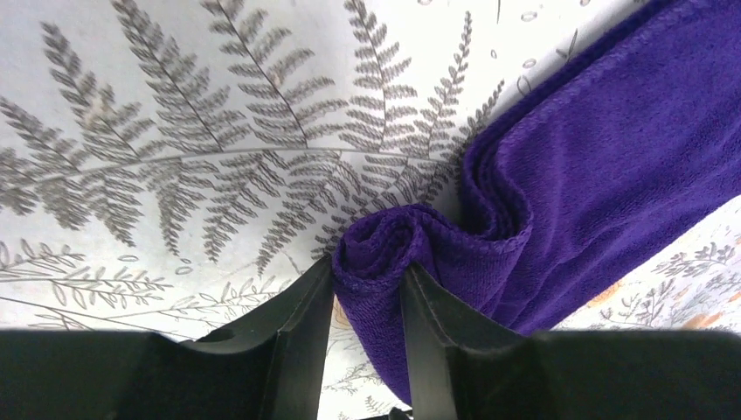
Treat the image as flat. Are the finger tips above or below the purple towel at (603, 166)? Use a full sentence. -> The finger tips appear below the purple towel at (603, 166) in the image.
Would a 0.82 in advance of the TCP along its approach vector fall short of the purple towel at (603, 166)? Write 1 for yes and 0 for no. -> 1
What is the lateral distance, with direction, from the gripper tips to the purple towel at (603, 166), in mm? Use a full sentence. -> To line the gripper up with the purple towel at (603, 166), it needs to move 101 mm to the right.
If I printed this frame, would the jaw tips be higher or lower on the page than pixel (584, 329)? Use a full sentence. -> The jaw tips are higher in the frame.
